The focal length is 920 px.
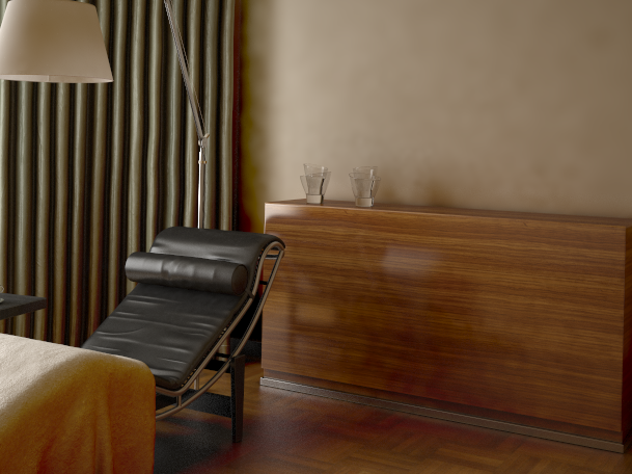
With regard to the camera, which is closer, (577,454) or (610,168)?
(577,454)

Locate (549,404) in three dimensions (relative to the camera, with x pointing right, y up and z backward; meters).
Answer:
(0.95, -0.68, -3.91)

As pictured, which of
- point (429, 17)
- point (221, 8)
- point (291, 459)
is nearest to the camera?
point (291, 459)

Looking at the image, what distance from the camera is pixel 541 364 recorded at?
12.8 ft

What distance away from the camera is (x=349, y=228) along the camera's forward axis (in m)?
4.28

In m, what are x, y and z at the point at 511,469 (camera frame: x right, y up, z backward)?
(0.72, -0.86, -3.58)

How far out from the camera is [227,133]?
481 cm

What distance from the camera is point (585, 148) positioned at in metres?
4.18

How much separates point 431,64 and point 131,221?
1743mm

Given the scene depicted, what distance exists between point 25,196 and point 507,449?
8.37 feet

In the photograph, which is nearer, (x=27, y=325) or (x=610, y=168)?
(x=610, y=168)

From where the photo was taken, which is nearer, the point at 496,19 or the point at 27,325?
the point at 496,19

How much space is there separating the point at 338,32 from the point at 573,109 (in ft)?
4.15

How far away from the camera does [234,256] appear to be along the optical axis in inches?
153

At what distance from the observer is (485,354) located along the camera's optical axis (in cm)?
402

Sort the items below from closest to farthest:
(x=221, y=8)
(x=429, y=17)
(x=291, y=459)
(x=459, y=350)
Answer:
(x=291, y=459), (x=459, y=350), (x=429, y=17), (x=221, y=8)

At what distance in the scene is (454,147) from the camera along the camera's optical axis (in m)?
4.47

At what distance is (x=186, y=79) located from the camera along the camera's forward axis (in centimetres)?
413

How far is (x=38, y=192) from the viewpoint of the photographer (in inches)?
180

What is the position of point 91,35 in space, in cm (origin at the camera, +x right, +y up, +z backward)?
(-79, 71, -314)

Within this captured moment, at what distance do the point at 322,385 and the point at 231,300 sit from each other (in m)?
0.89

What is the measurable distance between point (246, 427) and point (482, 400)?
39.8 inches

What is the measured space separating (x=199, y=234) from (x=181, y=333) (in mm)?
541
